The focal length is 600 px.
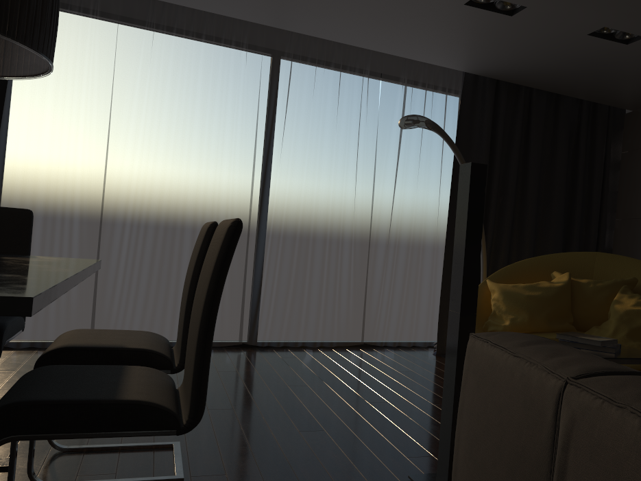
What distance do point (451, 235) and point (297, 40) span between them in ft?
7.05

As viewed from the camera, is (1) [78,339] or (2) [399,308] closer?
(1) [78,339]

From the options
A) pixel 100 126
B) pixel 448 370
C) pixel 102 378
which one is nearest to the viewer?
pixel 102 378

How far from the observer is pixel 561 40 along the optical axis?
4147 millimetres

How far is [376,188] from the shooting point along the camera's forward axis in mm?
5421

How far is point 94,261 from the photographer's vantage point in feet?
8.88

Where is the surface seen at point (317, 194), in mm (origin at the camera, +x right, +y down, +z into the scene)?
(-26, -401, 5286)

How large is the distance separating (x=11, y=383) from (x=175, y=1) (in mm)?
2652

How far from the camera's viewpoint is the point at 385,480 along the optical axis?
238 cm

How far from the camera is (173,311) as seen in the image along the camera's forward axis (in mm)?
4894

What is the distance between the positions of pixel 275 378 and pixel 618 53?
342 centimetres

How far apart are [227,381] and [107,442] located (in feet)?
4.07

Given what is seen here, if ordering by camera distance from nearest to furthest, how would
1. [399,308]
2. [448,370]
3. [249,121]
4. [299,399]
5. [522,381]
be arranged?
[522,381]
[448,370]
[299,399]
[249,121]
[399,308]

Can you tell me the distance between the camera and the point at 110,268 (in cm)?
471

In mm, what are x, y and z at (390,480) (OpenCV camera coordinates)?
(276, 948, 2383)

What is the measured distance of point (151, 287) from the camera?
478cm

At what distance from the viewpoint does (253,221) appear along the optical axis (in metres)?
5.05

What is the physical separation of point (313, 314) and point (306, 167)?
126 cm

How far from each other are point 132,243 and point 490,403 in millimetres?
3645

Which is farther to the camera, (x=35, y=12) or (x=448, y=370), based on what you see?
(x=448, y=370)

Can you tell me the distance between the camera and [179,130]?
486 cm

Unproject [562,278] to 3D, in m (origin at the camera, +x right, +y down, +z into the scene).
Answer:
(1.65, 0.26, 3.97)

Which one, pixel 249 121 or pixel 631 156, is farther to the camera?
pixel 631 156
